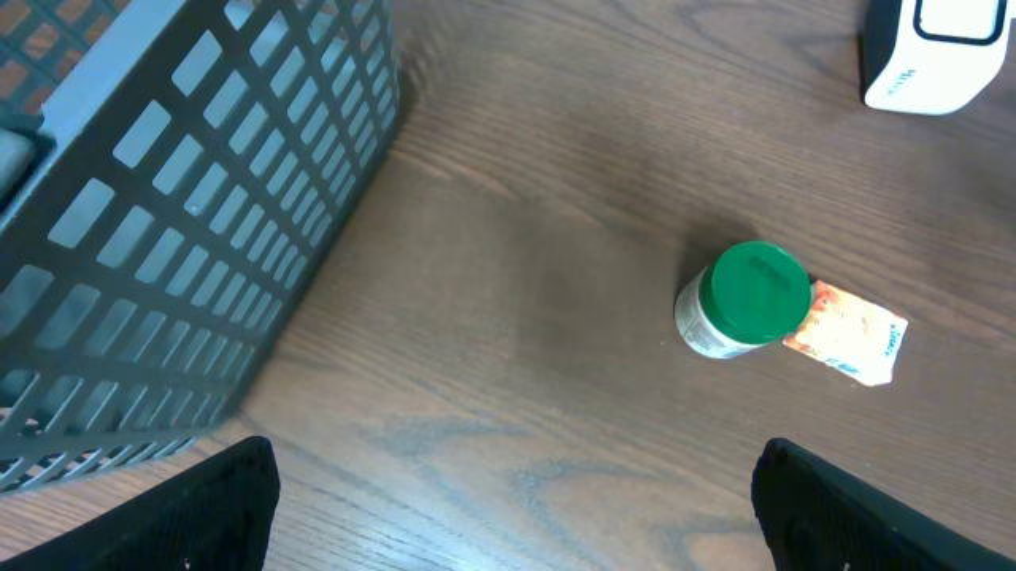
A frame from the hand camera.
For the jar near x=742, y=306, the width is 6.3cm.
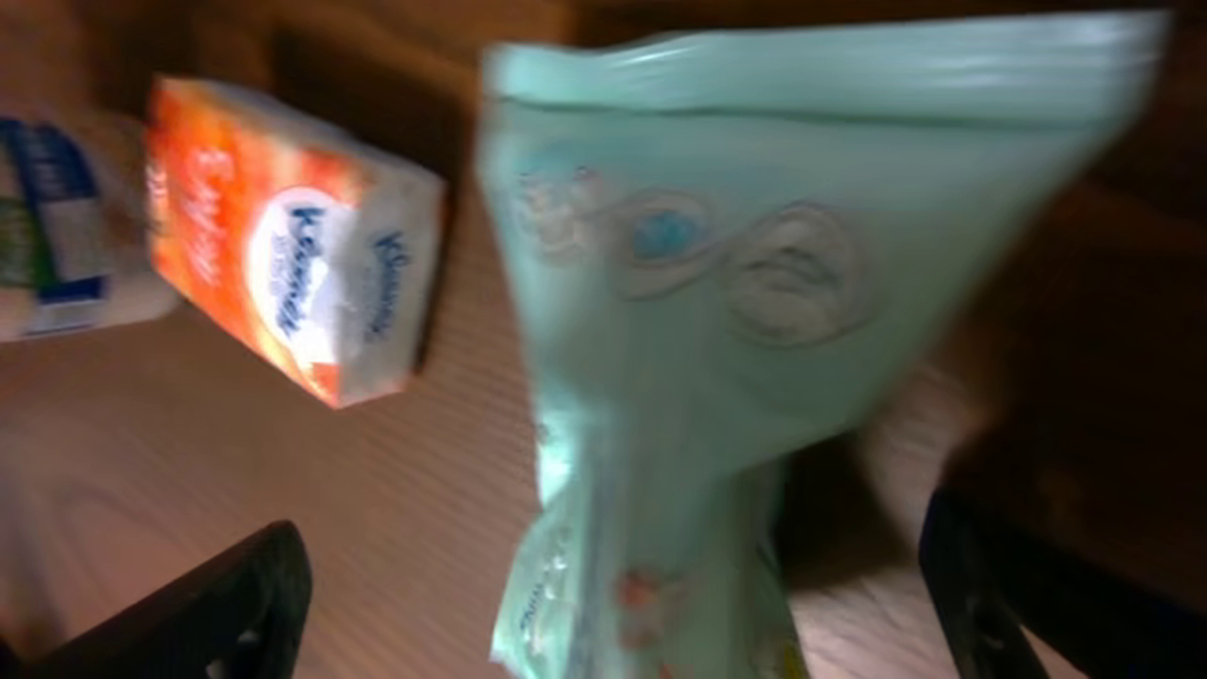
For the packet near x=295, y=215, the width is 7.1cm.
